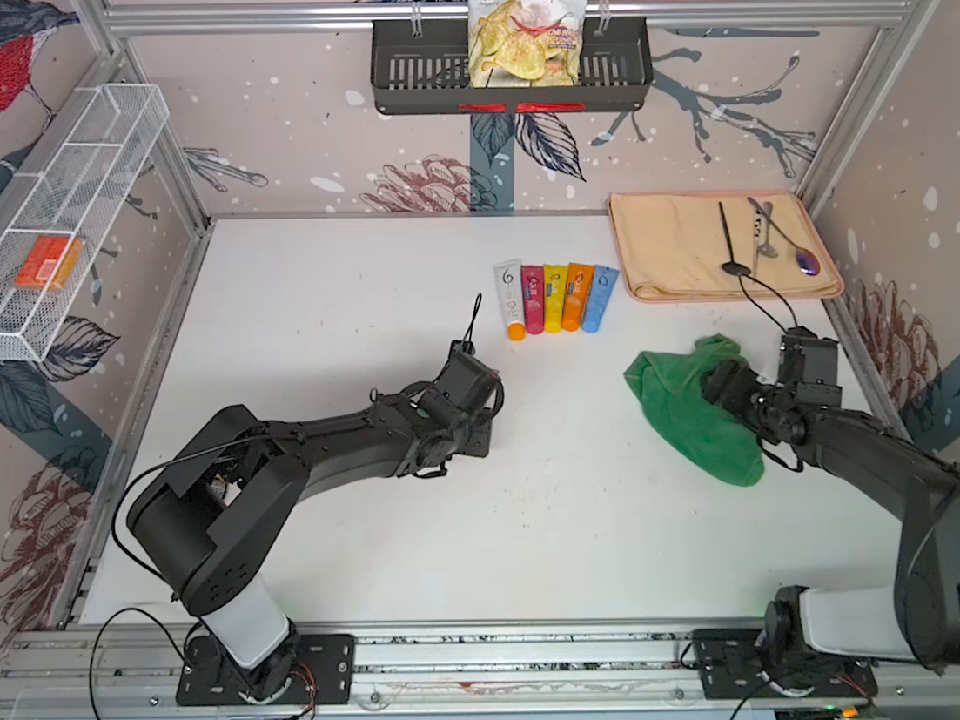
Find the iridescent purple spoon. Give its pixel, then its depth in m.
(808, 264), 1.147 m
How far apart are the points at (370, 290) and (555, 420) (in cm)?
39.4
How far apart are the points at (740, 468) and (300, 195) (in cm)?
90.9
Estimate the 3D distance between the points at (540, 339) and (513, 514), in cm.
28.3
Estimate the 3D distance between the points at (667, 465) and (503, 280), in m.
0.402
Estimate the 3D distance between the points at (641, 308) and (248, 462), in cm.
75.1
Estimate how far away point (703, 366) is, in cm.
97.2
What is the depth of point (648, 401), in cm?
96.2
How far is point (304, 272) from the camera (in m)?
1.144
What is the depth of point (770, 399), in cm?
79.4
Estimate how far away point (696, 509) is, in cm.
87.3
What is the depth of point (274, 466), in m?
0.499
